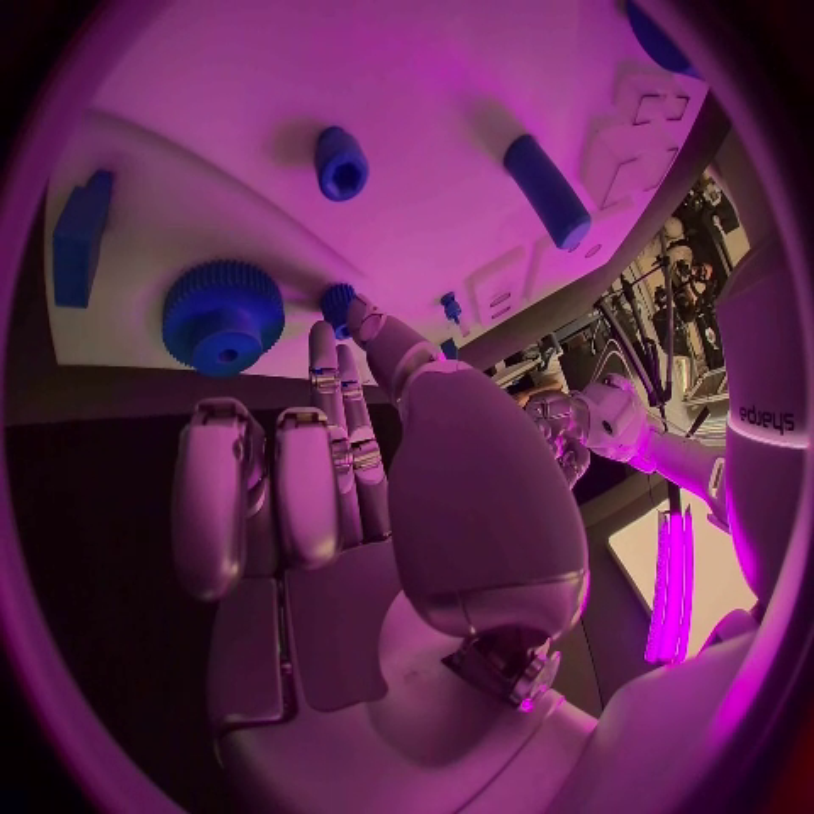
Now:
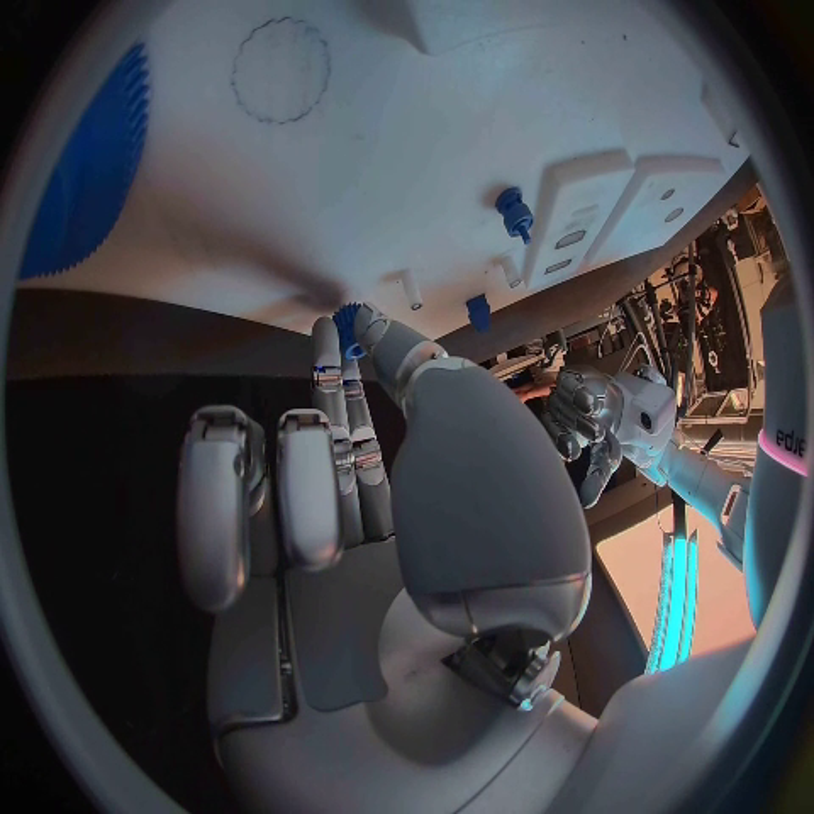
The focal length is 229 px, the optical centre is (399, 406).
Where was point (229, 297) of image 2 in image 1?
[290, 376]
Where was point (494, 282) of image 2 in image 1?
[455, 332]
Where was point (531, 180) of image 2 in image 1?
[455, 286]
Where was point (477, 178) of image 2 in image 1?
[420, 300]
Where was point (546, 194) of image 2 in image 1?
[469, 288]
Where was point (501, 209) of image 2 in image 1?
[439, 306]
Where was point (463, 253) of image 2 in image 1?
[424, 327]
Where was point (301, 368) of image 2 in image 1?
hidden
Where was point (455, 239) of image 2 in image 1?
[416, 324]
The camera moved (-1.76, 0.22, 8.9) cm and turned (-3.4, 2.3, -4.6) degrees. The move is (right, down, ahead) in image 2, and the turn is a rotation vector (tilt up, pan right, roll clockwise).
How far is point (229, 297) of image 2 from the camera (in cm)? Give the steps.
In image 1: (290, 376)
Lens distortion: too large to triangulate
Depth by eye ≈ 8.6 cm
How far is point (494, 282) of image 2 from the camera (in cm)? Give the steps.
In image 1: (455, 332)
Lens distortion: too large to triangulate
Depth by eye ≈ 17.2 cm
